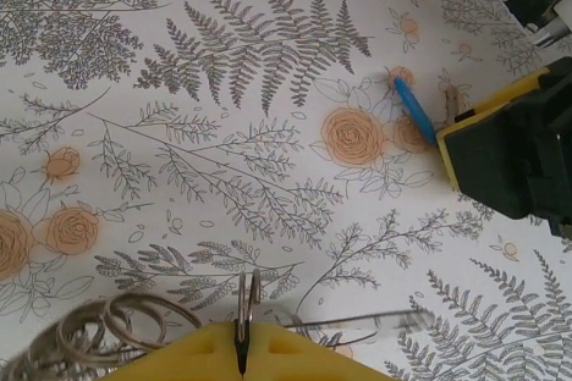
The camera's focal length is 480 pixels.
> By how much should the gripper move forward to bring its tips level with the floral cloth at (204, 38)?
9.7 inches
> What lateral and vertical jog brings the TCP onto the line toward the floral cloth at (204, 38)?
0.8 inches left; 0.6 inches up
